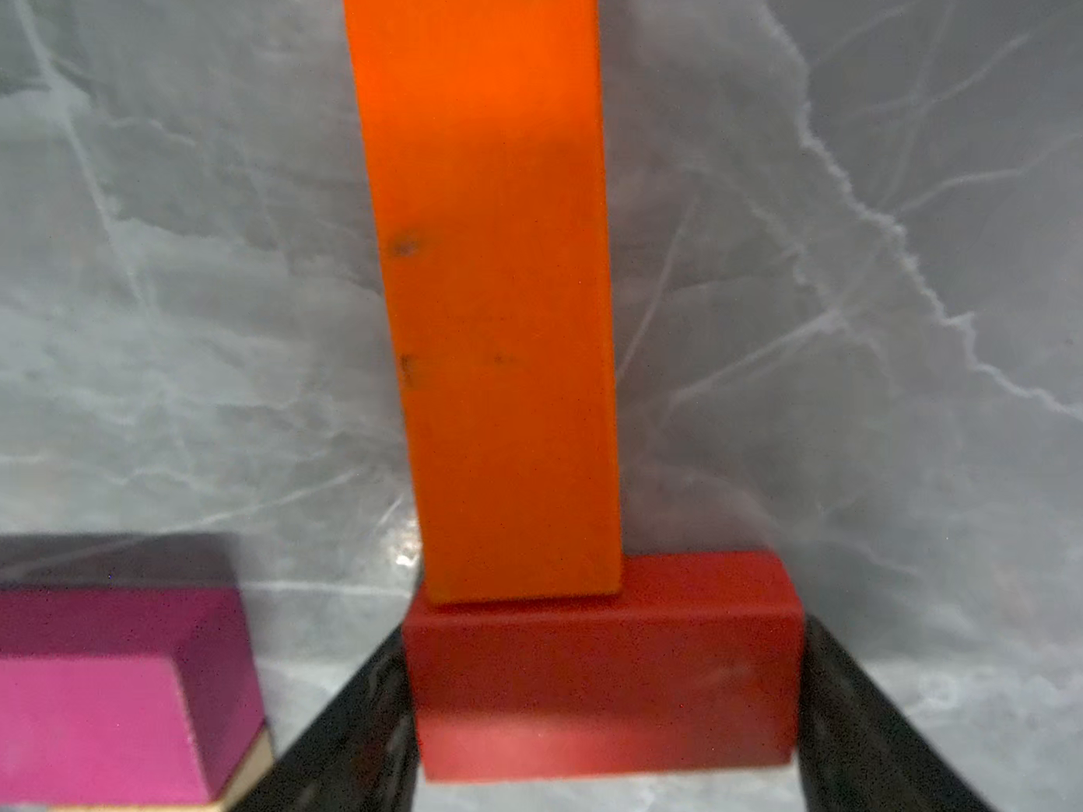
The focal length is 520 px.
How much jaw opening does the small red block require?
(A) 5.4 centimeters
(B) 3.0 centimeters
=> (B) 3.0 centimeters
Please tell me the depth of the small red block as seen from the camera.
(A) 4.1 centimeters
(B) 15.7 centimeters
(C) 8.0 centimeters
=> (C) 8.0 centimeters
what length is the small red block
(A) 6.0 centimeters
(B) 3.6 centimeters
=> (A) 6.0 centimeters
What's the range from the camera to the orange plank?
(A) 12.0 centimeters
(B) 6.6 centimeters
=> (B) 6.6 centimeters
